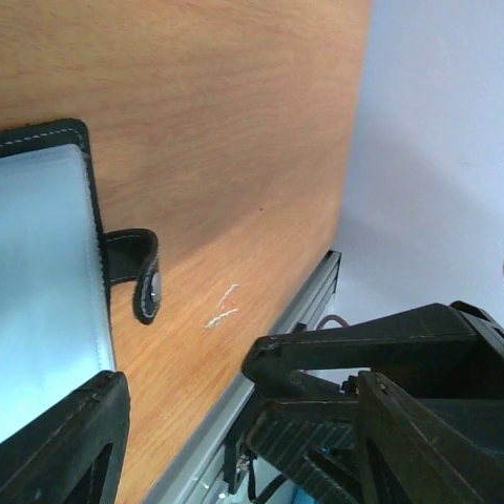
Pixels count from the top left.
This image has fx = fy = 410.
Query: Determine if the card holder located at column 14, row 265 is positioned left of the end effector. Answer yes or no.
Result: yes
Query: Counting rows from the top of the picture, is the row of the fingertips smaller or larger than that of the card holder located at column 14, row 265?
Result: The row number is larger for the fingertips.
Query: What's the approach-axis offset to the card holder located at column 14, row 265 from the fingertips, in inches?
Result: About 0.9 in, forward only.
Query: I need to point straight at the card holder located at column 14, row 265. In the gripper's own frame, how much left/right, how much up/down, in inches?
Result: It's 2.3 in left and 0.9 in up.
